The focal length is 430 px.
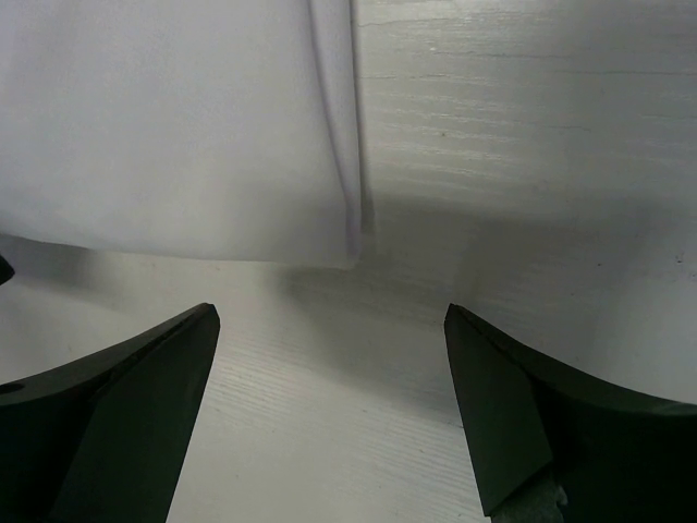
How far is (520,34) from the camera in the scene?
0.105 meters

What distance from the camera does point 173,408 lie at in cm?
11.2

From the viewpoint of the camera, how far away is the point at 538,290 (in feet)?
0.444

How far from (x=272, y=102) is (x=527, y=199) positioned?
0.087m

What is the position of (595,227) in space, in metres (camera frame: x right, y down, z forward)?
(0.070, -0.012, 0.120)

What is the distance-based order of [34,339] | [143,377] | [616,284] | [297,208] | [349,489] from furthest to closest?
1. [34,339]
2. [349,489]
3. [297,208]
4. [616,284]
5. [143,377]

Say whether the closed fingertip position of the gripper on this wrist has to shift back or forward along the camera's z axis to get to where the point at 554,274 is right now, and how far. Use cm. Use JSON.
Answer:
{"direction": "back", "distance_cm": 1.9}

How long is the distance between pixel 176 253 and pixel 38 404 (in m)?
0.136

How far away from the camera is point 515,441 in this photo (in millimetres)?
89

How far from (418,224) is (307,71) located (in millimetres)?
60

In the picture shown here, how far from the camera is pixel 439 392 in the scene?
0.173 m

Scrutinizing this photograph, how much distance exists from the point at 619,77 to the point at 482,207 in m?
0.046

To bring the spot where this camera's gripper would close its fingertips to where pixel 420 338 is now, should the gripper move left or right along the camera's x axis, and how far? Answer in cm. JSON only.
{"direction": "right", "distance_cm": 3.4}

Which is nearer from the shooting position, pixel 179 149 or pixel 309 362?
pixel 179 149

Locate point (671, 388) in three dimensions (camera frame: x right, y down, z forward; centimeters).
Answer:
(10.2, 3.8, 13.3)

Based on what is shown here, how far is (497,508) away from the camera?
0.100 meters

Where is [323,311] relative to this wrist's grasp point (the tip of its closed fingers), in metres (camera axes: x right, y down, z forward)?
(-0.004, 0.001, 0.029)

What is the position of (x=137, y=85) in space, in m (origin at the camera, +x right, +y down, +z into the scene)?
(-0.079, -0.069, 0.159)

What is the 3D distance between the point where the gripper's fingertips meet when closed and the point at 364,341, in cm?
3.3

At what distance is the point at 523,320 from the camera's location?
14.3cm

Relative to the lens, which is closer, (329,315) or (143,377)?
(143,377)

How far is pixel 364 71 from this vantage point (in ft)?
0.410

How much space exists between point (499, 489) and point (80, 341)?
28.3 centimetres

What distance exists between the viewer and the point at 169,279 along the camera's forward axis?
21.1cm

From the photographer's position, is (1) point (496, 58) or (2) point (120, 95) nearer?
(1) point (496, 58)

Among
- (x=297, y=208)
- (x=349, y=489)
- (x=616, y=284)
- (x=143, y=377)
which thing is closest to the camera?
(x=143, y=377)

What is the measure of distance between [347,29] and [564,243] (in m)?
0.088
